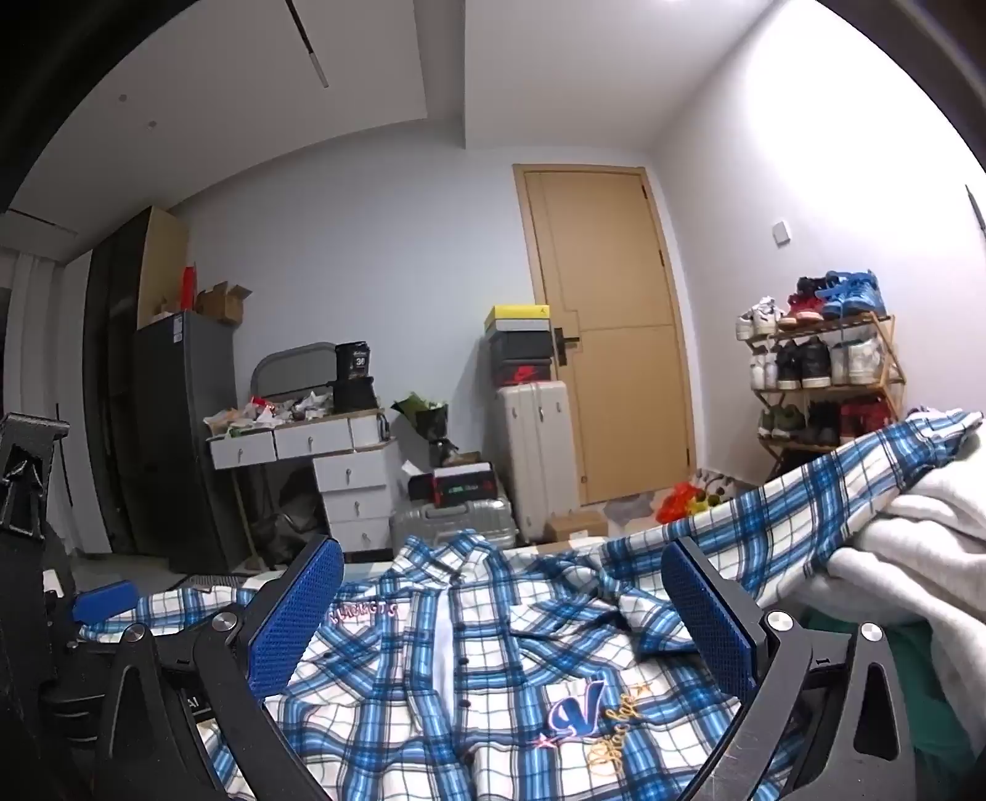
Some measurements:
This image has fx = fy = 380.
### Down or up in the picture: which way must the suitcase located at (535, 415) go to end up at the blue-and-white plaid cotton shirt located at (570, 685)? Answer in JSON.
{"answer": "down"}

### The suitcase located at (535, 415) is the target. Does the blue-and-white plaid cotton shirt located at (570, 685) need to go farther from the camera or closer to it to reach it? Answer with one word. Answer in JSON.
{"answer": "farther"}

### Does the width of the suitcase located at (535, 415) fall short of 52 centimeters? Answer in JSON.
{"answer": true}

